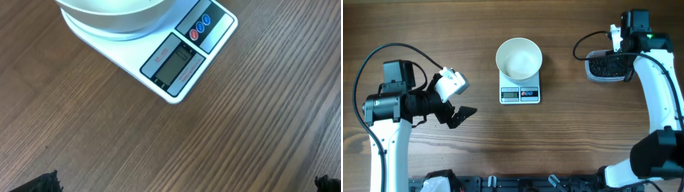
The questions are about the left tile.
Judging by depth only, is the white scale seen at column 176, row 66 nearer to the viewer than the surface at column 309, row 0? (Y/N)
Y
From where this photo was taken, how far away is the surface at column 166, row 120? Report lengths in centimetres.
33.8 centimetres
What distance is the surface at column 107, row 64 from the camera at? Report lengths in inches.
14.1 inches
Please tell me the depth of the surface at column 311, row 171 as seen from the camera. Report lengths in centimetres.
32.6 centimetres
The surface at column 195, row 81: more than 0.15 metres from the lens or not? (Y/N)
Y
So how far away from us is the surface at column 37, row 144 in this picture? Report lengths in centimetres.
32.5 centimetres
